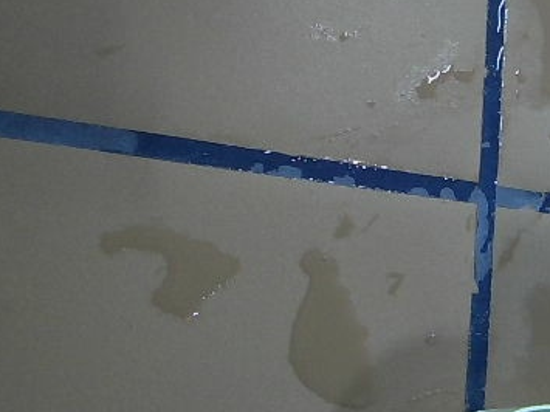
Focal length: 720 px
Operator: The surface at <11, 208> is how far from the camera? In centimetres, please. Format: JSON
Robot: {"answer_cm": 27.6}
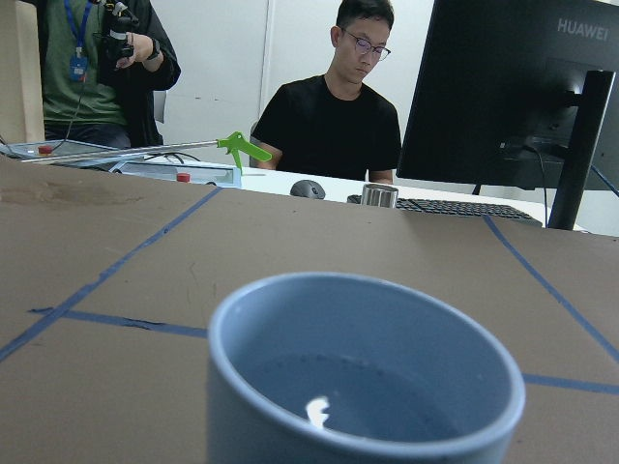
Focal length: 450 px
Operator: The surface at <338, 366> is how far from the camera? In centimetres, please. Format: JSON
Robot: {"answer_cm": 14.9}
